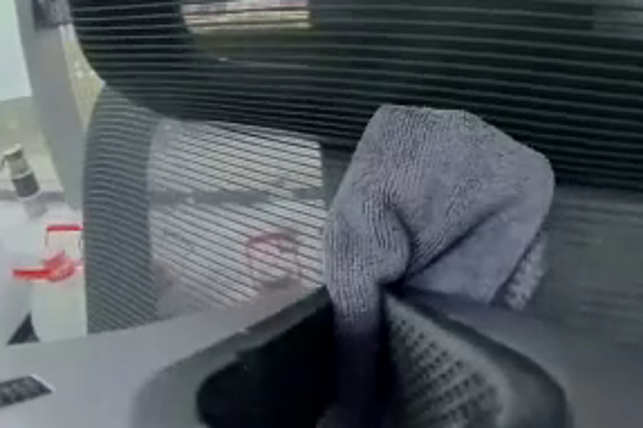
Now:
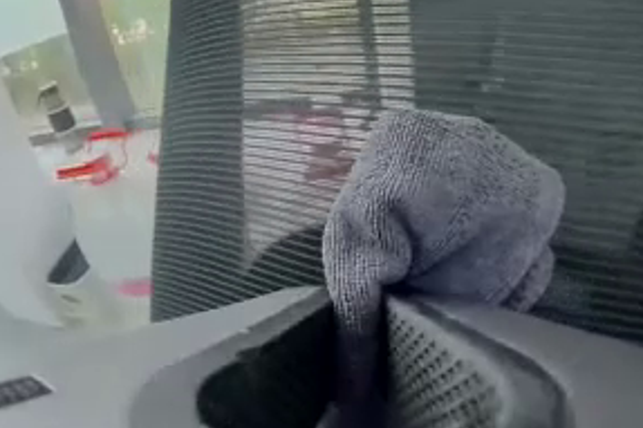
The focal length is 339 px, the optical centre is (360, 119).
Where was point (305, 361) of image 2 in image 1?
on the gripper
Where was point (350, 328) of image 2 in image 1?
on the gripper
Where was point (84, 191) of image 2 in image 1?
[40, 283]
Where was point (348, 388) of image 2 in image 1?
on the gripper
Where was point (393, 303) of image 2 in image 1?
on the gripper
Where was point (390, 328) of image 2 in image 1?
on the gripper
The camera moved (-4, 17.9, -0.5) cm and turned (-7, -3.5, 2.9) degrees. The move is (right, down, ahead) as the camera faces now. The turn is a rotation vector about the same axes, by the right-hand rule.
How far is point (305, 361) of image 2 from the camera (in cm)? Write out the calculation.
Match in image 1: it moves with the camera, so can't triangulate
Depth ≈ 8.6 cm
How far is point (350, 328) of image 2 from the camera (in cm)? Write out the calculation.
Match in image 1: it moves with the camera, so can't triangulate
Depth ≈ 9.4 cm
